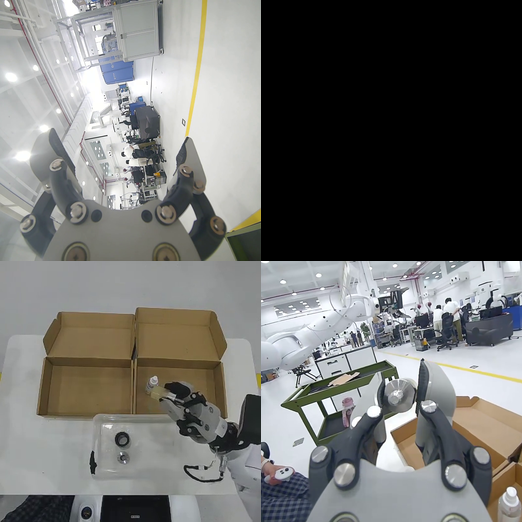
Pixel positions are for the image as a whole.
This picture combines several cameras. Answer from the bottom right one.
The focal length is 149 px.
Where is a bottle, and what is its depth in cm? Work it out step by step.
Pixel: (509, 510)
Edge pixels: (497, 510), (521, 511)
Apparent size = √((521 - 497)² + (511 - 510)²) = 24 px
Real size ≈ 4.1 cm
Depth = focal length × real size / apparent size = 149 × 4.1 / 24 = 25.5 cm
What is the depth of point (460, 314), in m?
4.678
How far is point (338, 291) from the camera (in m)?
6.938
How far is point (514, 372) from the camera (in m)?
2.145
